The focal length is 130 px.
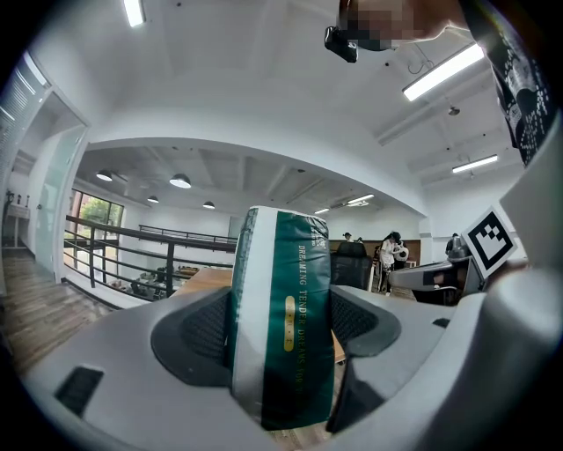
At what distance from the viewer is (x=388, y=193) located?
216.7 centimetres

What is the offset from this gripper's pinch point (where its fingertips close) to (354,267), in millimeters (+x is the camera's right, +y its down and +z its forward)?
(846, 438, 1243)

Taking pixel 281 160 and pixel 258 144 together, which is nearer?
pixel 258 144

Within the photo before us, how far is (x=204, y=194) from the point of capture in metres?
6.264

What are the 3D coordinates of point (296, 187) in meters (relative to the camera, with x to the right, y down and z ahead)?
(0.755, -1.626, 5.689)

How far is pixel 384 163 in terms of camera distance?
7.601 ft

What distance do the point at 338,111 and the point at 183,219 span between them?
7.494 m

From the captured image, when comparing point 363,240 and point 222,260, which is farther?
point 222,260

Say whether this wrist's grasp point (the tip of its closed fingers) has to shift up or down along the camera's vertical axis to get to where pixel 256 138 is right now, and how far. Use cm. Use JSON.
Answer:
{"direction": "up", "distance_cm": 111.6}

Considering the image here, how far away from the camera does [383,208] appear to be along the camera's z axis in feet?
15.246

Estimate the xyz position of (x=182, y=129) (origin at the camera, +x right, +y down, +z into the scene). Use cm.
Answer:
(-118.4, -115.0, 120.0)

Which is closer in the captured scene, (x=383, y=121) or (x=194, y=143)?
(x=194, y=143)

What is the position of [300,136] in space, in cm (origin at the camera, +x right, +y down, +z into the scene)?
(29.8, -126.9, 169.8)

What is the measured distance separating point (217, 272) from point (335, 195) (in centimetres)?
571.6

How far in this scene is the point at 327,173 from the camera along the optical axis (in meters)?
1.854

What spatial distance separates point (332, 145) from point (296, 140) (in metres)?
0.661

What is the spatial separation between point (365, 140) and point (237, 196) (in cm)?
620.2

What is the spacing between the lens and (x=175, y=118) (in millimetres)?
1182

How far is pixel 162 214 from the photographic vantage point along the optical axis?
18.233 feet

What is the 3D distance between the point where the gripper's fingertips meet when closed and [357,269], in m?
1.572

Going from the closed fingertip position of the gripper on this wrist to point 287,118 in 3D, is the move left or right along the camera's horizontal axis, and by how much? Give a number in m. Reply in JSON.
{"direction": "right", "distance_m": 0.105}

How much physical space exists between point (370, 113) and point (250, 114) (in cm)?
235.7

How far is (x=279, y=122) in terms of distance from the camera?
1.625m

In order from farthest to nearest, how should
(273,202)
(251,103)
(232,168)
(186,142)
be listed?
(273,202)
(232,168)
(251,103)
(186,142)

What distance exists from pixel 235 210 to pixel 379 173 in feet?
20.998

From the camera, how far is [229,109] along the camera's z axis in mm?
1419

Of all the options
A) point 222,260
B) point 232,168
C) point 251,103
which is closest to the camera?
point 251,103
